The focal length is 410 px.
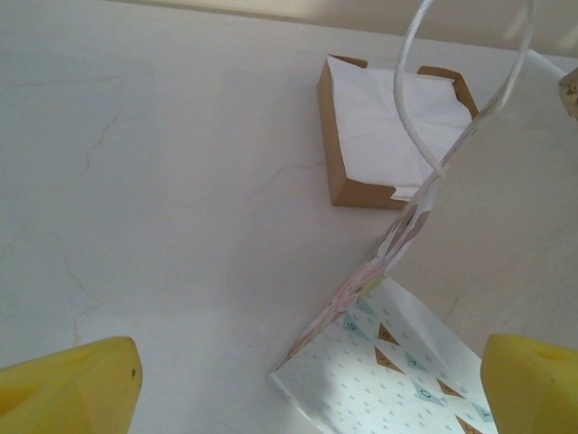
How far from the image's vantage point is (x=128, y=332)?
1.231ft

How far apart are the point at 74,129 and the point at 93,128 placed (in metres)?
0.020

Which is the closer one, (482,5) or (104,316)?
(104,316)

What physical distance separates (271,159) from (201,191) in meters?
0.097

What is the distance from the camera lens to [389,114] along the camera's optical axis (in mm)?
520

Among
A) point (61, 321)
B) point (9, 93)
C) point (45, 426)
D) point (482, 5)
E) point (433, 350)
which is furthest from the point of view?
point (482, 5)

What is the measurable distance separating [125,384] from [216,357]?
0.996 ft

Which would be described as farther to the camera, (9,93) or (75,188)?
(9,93)

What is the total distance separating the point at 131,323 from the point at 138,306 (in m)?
0.017

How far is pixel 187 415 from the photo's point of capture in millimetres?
352

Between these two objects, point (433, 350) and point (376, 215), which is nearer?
point (433, 350)

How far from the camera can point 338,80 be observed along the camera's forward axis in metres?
0.510

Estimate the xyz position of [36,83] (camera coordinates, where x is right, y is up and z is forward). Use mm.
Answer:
(-305, 161, 490)

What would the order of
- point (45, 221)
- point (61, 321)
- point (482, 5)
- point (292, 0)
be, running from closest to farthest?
point (61, 321) < point (45, 221) < point (292, 0) < point (482, 5)

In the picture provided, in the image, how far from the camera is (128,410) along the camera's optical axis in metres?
0.093

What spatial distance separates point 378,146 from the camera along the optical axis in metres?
0.485

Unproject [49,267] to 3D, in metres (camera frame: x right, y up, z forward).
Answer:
(-0.226, -0.047, 0.390)

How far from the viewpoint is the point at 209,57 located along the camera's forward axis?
57.0cm

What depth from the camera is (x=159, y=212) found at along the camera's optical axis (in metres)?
0.439

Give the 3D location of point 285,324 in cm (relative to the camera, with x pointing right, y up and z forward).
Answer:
(-0.3, -10.7, 40.5)

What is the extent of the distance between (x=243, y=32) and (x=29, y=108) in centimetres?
31.2

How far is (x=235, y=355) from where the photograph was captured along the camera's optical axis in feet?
1.256

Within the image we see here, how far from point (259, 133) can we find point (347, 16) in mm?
308
